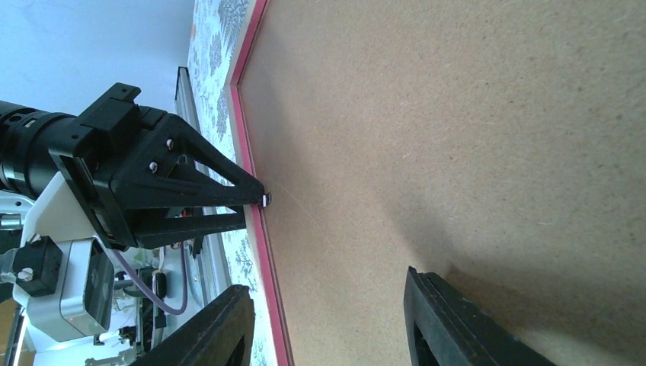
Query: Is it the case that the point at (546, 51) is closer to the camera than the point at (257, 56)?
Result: yes
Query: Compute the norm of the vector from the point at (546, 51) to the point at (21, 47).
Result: 75.2 cm
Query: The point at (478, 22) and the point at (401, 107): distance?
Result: 3.2 cm
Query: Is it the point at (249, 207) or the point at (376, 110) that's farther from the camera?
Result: the point at (249, 207)
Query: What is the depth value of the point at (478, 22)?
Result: 8.7 cm
